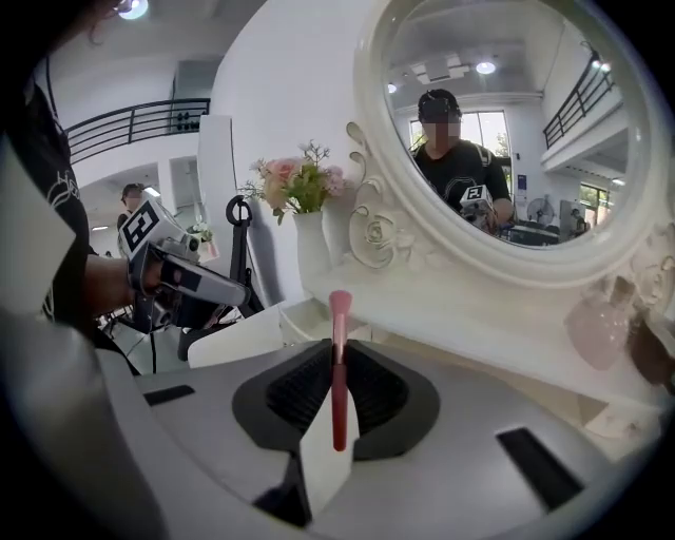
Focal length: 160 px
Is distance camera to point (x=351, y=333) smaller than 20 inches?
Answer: Yes
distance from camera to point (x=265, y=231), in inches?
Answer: The depth is 33.5 inches.
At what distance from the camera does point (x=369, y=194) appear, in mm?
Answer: Close to 297 millimeters.
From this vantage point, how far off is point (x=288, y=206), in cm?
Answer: Around 34.0 centimeters.
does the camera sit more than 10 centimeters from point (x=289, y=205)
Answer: Yes
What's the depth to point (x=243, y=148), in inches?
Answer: It's about 31.2 inches away.
